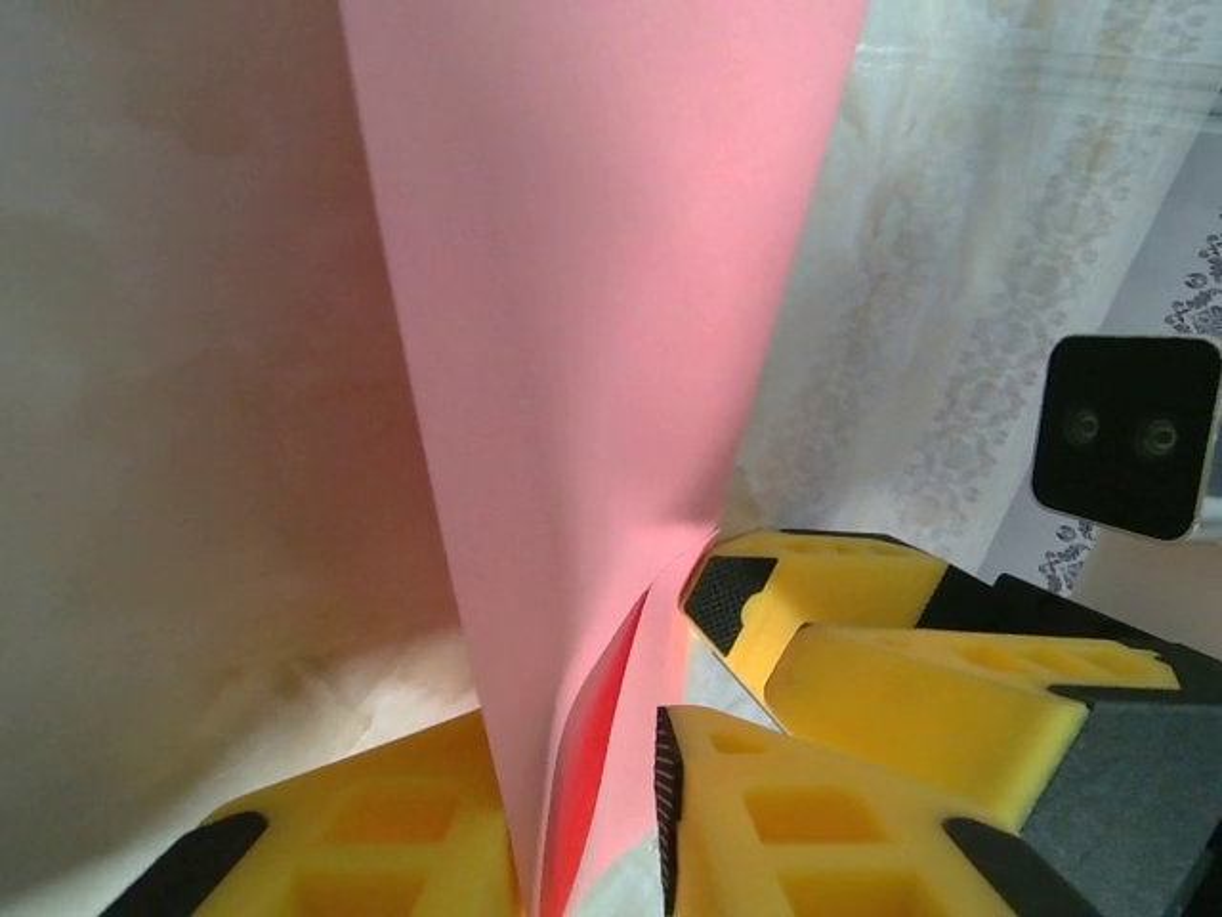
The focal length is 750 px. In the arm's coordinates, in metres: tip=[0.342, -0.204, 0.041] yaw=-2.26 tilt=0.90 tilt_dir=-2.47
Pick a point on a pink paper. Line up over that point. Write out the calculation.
Pink paper: at (592, 167)
Spot straight below the gripper: (526, 683)
Offset right in the image ≈ 0.025 m
Offset up in the image ≈ 0.059 m
Image right, in the arm's axes = (cos(yaw), sin(yaw)) = (cos(-2.26), sin(-2.26)) = (-0.636, -0.772)
Image up, in the arm's axes = (-sin(yaw), cos(yaw)) = (0.772, -0.636)
Move = offset right * image right + offset up * image up = 0.025 * (-0.636, -0.772) + 0.059 * (0.772, -0.636) = (0.030, -0.057) m
Target = tip + move = (0.342, -0.204) + (0.030, -0.057) = (0.372, -0.261) m
Length of the move = sqrt(0.030^2 + (-0.057)^2) = 0.064 m
Lined up to begin with (within 0.02 m)? 0.064 >= 0.02, so no
